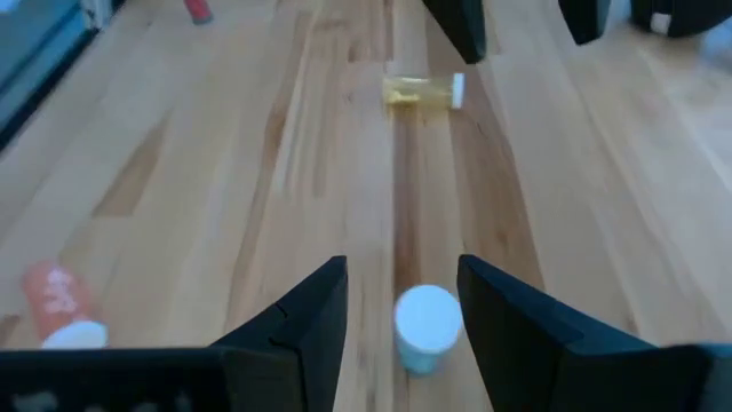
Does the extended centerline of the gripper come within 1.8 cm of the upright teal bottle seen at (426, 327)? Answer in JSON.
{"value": false}
